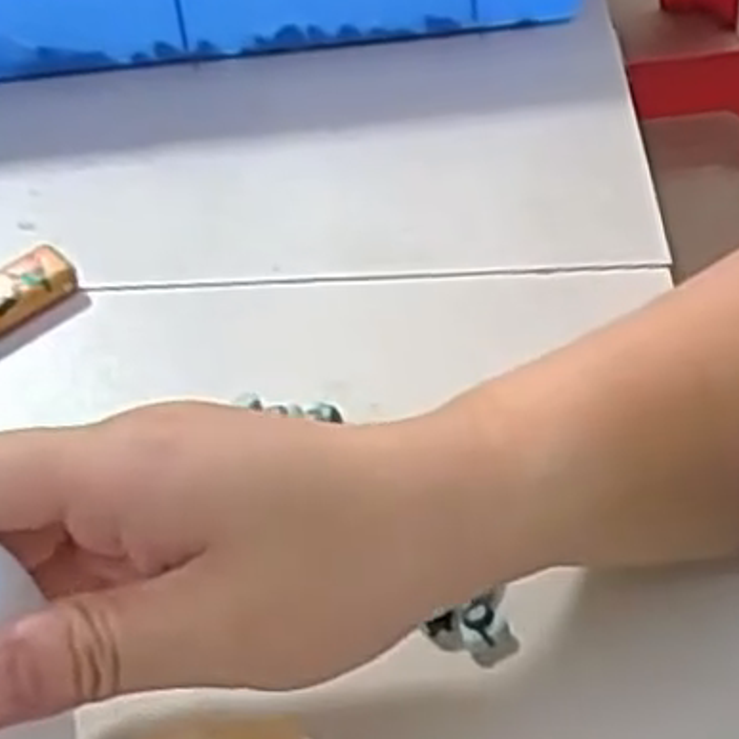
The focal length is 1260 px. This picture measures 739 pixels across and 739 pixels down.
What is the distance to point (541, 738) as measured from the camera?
1.058 feet

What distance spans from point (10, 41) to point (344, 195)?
169mm

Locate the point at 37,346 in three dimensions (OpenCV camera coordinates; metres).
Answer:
(-0.111, -0.008, 0.427)

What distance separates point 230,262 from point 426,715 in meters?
0.180

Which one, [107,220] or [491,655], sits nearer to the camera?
[491,655]

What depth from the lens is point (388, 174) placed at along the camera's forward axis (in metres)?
0.468

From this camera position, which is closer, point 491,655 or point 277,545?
point 277,545

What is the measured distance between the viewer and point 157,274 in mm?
444

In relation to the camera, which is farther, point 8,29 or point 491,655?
point 8,29

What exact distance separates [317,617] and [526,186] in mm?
242

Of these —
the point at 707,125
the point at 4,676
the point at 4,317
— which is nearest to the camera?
the point at 4,676

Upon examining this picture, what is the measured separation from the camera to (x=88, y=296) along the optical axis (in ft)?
1.445

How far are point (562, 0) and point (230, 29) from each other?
143mm

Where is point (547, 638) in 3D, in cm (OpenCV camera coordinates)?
(4.6, 6.9, 33.7)

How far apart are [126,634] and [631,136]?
11.90 inches

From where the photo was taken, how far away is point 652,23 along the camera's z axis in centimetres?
196.9

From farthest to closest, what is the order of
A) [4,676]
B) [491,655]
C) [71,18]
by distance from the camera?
1. [71,18]
2. [491,655]
3. [4,676]

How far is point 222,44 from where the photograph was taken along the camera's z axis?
529 mm

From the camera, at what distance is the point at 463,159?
0.474 m

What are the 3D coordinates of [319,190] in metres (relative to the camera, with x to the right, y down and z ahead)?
(-0.018, -0.067, 0.463)

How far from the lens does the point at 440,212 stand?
455 mm

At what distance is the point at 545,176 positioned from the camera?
18.42 inches

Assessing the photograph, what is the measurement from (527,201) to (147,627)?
0.825ft
